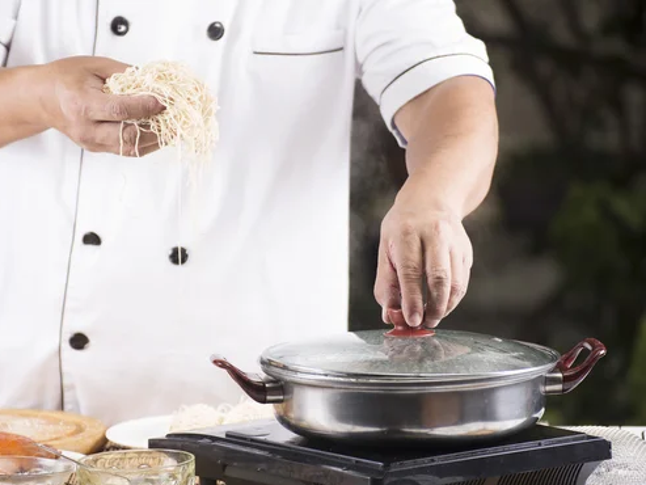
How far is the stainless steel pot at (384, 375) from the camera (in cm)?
186.5
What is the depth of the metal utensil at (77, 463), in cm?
198.7
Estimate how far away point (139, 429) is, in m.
2.222
